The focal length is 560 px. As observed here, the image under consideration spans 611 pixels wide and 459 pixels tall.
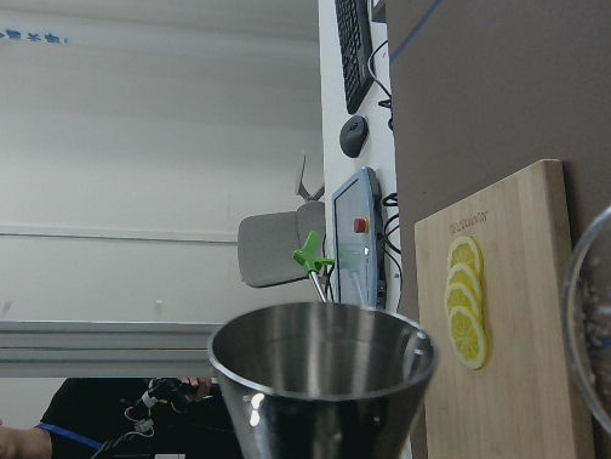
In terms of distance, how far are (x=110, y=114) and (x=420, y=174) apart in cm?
229.2

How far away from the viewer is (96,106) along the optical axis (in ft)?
8.716

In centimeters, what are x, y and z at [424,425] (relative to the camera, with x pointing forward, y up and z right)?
(65.2, -22.4, 13.6)

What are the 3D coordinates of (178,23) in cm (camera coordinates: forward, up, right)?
(247.9, 91.4, -56.3)

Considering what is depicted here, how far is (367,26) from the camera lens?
1.186 meters

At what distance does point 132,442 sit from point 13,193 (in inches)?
59.95

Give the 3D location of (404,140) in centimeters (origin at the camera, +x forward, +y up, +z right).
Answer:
(74.8, 11.7, 12.9)

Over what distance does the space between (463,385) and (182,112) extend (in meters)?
2.439

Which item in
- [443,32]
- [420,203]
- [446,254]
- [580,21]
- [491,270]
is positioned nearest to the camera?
[580,21]

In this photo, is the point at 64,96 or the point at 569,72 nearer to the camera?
the point at 569,72

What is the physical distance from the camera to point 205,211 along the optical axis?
2.669 meters

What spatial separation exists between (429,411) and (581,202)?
0.961 feet

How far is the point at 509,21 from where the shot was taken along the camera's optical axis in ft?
1.737

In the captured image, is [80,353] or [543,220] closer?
[543,220]

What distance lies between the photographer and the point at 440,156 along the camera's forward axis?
0.650m

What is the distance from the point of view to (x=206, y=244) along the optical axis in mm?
2634

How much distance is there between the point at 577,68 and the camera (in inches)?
17.47

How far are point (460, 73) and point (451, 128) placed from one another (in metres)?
0.058

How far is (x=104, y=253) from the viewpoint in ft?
8.245

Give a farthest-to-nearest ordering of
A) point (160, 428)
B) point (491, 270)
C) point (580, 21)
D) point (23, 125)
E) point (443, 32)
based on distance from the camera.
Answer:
point (23, 125) > point (160, 428) > point (443, 32) > point (491, 270) > point (580, 21)

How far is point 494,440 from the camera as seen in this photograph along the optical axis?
500 millimetres

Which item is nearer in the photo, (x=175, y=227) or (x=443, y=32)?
(x=443, y=32)

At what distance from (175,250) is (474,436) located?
220.2 cm
